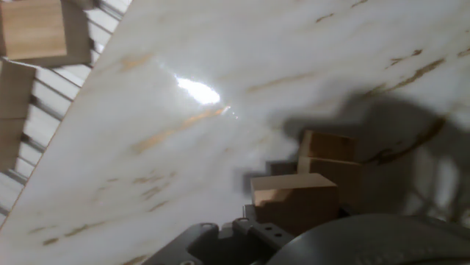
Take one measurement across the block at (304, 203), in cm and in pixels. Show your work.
Real size ≈ 4.5 cm
Endpoints: (255, 207), (337, 201)
Size in pixels = √((337 - 255)² + (207 - 201)²) = 82 px
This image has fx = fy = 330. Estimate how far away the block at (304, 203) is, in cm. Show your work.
Depth = focal length × real size / size in pixels = 330 × 4.5 / 82 = 18.1 cm
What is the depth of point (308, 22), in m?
0.39
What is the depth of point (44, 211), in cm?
40.4
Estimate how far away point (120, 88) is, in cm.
39.4
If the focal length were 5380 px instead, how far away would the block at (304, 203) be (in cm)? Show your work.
Depth = focal length × real size / size in pixels = 5380 × 4.5 / 82 = 295.2 cm
